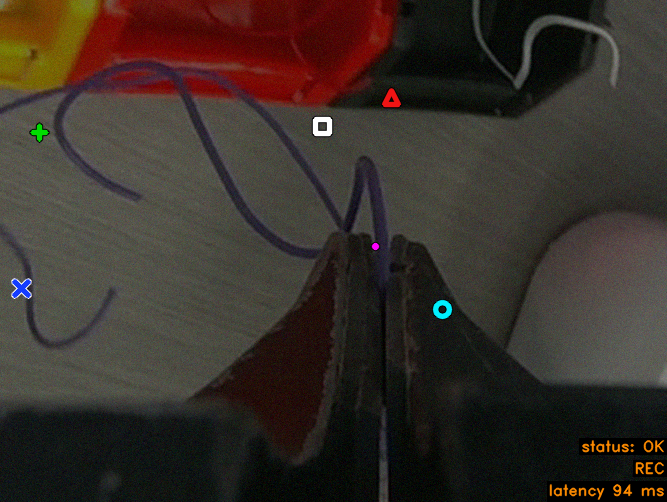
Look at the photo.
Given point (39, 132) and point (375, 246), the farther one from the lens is point (39, 132).
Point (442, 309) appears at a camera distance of 10.7 cm.
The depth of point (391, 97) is 42.3 cm.
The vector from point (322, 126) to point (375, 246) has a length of 32.5 cm.
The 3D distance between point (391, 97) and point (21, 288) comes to 19.5 cm.
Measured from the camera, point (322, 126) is 45.7 cm away.
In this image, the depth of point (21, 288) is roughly 41.9 cm.
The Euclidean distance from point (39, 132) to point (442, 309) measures 32.7 cm.
